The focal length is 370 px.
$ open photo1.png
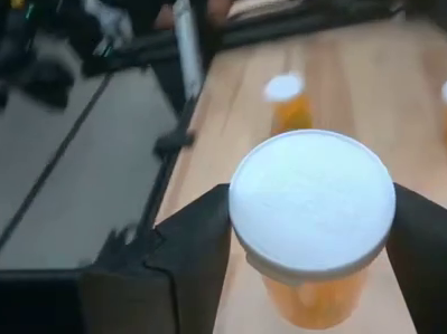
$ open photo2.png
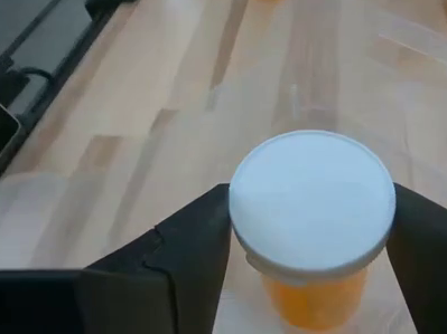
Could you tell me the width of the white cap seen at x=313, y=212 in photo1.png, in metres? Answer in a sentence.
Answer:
Width-wise, the white cap seen at x=313, y=212 in photo1.png comes in at 0.043 meters.
